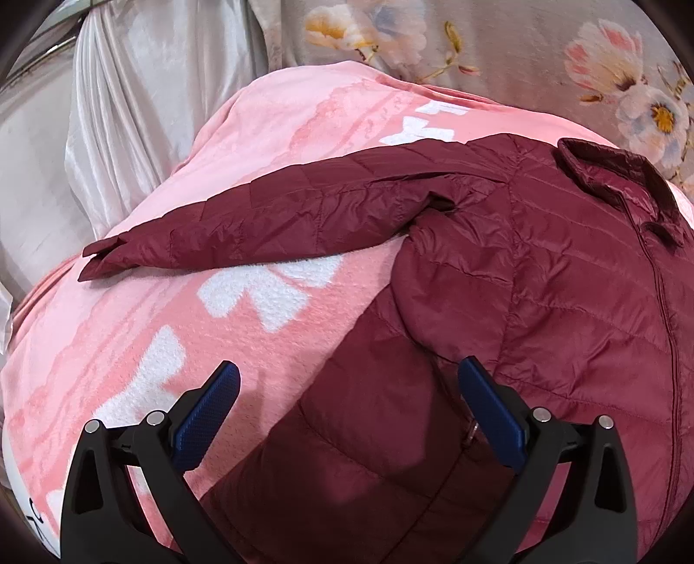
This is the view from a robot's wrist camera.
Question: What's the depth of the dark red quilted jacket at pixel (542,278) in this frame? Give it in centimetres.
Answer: 14.5 centimetres

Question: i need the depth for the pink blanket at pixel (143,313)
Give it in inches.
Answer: 7.2 inches

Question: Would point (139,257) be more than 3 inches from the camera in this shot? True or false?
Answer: true

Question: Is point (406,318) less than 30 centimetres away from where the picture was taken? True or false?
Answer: true

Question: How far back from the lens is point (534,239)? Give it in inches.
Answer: 6.6 inches

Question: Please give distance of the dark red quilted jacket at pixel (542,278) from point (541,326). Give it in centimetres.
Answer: 4.1 centimetres

